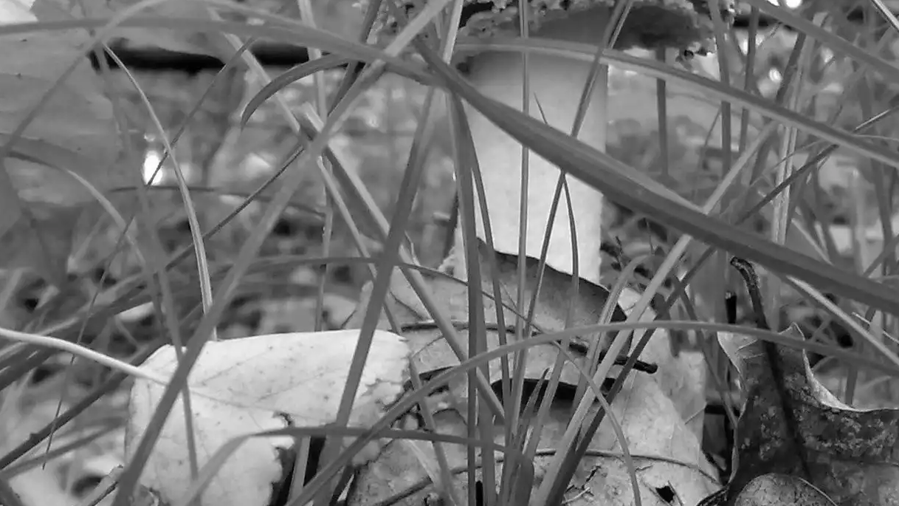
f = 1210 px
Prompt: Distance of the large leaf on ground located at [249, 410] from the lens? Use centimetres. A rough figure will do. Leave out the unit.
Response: 18

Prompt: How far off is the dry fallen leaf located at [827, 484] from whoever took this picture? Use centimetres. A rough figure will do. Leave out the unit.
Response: 22

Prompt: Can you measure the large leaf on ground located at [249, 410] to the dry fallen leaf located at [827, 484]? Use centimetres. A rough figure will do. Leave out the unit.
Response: 10

